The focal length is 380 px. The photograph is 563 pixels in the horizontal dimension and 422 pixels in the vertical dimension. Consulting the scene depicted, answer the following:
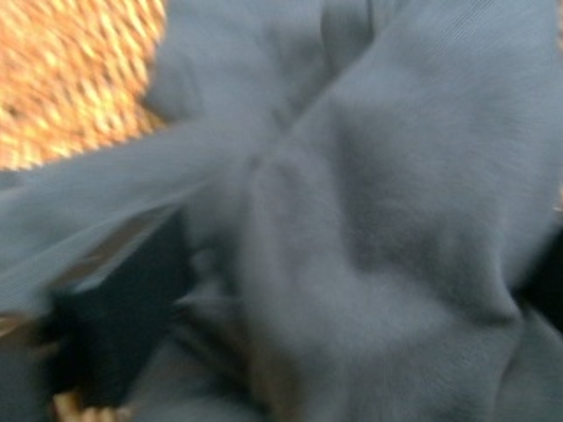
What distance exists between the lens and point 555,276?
0.08 meters

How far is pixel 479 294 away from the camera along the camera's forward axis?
77 millimetres

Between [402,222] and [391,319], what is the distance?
2.1 cm

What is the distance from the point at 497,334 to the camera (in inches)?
3.05

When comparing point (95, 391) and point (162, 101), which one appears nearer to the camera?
point (95, 391)

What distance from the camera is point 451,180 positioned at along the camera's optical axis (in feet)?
0.26

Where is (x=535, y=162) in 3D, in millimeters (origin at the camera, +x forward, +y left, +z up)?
(80, -57, 11)

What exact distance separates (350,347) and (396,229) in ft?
0.09

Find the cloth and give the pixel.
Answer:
(356,229)

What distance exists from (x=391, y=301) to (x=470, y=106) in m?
0.05

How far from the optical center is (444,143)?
0.08m

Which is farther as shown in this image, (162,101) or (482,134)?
(162,101)

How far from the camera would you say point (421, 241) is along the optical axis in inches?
3.21

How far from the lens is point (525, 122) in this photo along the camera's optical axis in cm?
8.1

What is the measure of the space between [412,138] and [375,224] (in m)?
0.02

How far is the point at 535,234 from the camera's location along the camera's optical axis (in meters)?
0.08

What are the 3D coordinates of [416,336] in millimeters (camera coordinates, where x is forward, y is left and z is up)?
(77, -28, -26)
